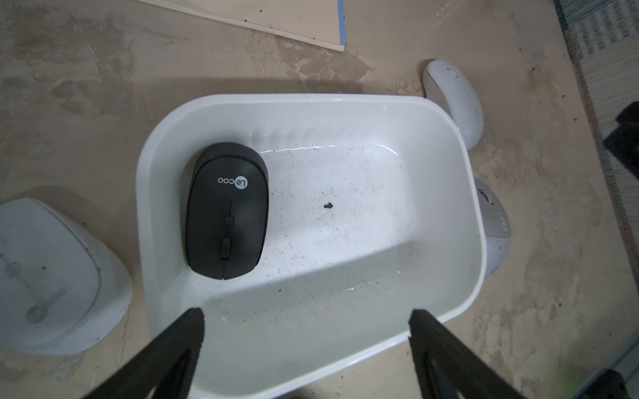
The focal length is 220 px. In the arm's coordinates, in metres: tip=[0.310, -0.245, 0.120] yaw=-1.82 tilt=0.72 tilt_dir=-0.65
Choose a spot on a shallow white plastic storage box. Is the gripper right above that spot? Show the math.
Shallow white plastic storage box: at (376, 256)
Going straight down, the gripper lands at: (270, 280)
Gap right in the image ≈ 0.104 m
Gap up in the image ≈ 0.015 m
Image right, in the arm's axes = (cos(yaw), sin(yaw)) = (cos(-1.82), sin(-1.82)) = (-0.247, -0.969)
Image up, in the arm's axes = (-sin(yaw), cos(yaw)) = (0.969, -0.247)
Move = gap right × image right + gap up × image up = 0.104 × (-0.247, -0.969) + 0.015 × (0.969, -0.247) = (-0.011, -0.104) m
New position = tip + move = (0.310, -0.245) + (-0.011, -0.104) = (0.299, -0.349) m
Distance to move = √((-0.011)² + (-0.104)²) = 0.105 m
Lined up (within 0.02 m)? 0.105 ≥ 0.02, so no
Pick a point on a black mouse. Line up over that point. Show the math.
Black mouse: at (227, 211)
Going straight down, the gripper lands at: (270, 280)
Gap right in the image ≈ -0.036 m
Gap up in the image ≈ 0.050 m
Image right, in the arm's axes = (cos(yaw), sin(yaw)) = (cos(-1.82), sin(-1.82)) = (-0.247, -0.969)
Image up, in the arm's axes = (-sin(yaw), cos(yaw)) = (0.969, -0.247)
Move = gap right × image right + gap up × image up = -0.036 × (-0.247, -0.969) + 0.050 × (0.969, -0.247) = (0.057, 0.023) m
New position = tip + move = (0.310, -0.245) + (0.057, 0.023) = (0.367, -0.222) m
Distance to move = √(0.057² + 0.023²) = 0.061 m
Lined up before the move (within 0.02 m)? 0.061 ≥ 0.02, so no
